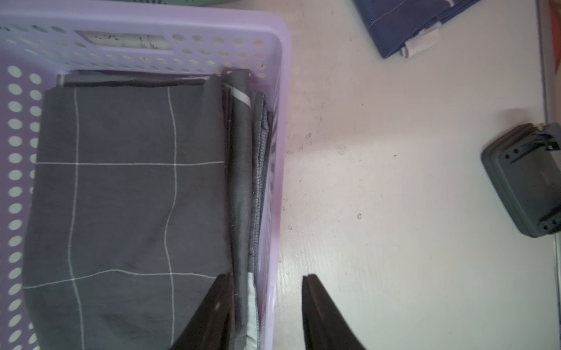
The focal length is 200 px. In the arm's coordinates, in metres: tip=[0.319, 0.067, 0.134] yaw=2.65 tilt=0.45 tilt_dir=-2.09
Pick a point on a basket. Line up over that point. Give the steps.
Basket: at (184, 40)
Going straight down, the gripper lands at: (273, 259)
Offset right in the image: about -0.063 m
Offset up in the image: about 0.139 m
Image right, in the arm's axes = (cos(yaw), sin(yaw)) = (cos(2.65), sin(2.65)) = (-0.882, 0.472)
Image up, in the arm's axes = (-sin(yaw), cos(yaw)) = (-0.472, -0.882)
Move = offset right * image right + offset up * image up = -0.063 * (-0.882, 0.472) + 0.139 * (-0.472, -0.882) = (-0.010, -0.152) m
Goal = tip + move = (0.319, 0.067) + (-0.010, -0.152) = (0.309, -0.085) m
Length of the move = sqrt((-0.010)^2 + (-0.152)^2) = 0.152 m
Lined up to begin with (within 0.02 m)? 0.152 >= 0.02, so no
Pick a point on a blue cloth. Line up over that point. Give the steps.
Blue cloth: at (394, 19)
Going straight down, the gripper lands at: (273, 259)
Offset right in the image: about 0.125 m
Offset up in the image: about 0.200 m
Image right, in the arm's axes = (cos(yaw), sin(yaw)) = (cos(2.65), sin(2.65)) = (-0.882, 0.472)
Image up, in the arm's axes = (-sin(yaw), cos(yaw)) = (-0.472, -0.882)
Move = offset right * image right + offset up * image up = 0.125 * (-0.882, 0.472) + 0.200 * (-0.472, -0.882) = (-0.205, -0.117) m
Goal = tip + move = (0.319, 0.067) + (-0.205, -0.117) = (0.114, -0.050) m
Length of the move = sqrt((-0.205)^2 + (-0.117)^2) = 0.236 m
Lined up to begin with (within 0.02 m)? 0.236 >= 0.02, so no
